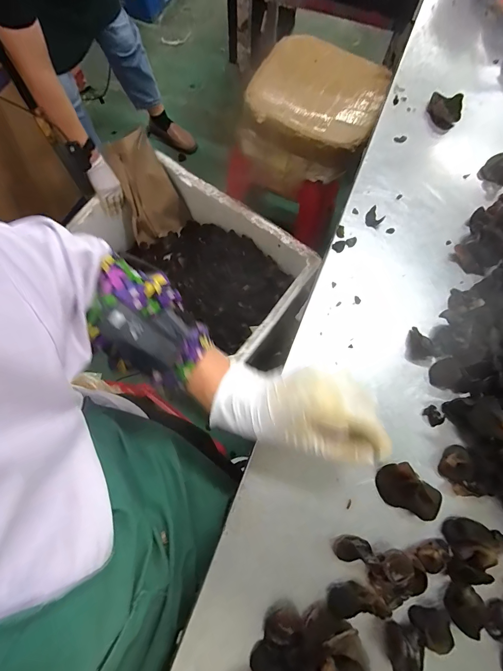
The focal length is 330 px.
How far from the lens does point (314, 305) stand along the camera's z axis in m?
0.412

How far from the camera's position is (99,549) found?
231mm

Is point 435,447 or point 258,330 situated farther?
point 258,330

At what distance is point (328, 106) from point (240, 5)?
1.880ft

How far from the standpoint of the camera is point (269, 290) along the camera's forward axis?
103.0 cm

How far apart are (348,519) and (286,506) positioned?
0.065 meters

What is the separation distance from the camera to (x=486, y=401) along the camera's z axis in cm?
35.6

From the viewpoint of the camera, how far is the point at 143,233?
1.183 meters

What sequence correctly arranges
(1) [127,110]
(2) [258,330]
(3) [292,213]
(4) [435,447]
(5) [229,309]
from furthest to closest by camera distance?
1. (1) [127,110]
2. (3) [292,213]
3. (5) [229,309]
4. (2) [258,330]
5. (4) [435,447]

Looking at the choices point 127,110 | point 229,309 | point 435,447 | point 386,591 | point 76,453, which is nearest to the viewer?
point 76,453

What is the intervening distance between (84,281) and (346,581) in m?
0.371

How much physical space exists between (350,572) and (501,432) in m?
0.207

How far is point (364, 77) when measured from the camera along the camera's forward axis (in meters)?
0.829

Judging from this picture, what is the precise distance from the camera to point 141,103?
138.5cm

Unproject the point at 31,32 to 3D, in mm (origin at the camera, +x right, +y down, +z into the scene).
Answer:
(-464, -639, 705)

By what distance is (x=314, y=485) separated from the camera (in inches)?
13.90

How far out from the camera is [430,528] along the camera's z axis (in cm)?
34.5

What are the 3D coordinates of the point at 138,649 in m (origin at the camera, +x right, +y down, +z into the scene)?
(-0.109, 0.302, 0.322)

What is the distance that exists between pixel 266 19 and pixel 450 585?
1.825 m

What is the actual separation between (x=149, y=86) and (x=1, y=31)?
2.331 feet

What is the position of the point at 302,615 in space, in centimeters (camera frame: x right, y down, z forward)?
(4.8, 26.3, 31.4)

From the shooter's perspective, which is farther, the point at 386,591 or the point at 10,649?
the point at 386,591

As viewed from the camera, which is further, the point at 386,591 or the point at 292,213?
the point at 292,213
